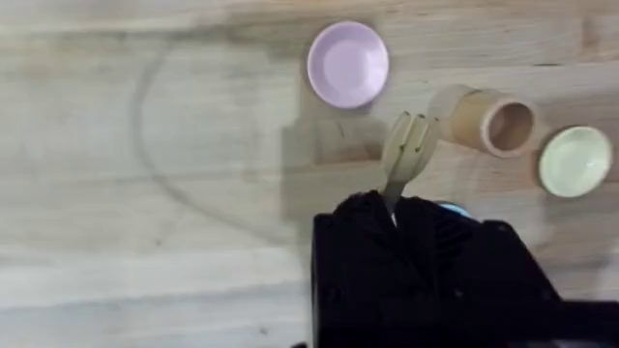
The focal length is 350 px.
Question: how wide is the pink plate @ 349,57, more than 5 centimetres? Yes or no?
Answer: yes

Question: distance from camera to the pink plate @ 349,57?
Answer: Estimated at 34.4 centimetres.

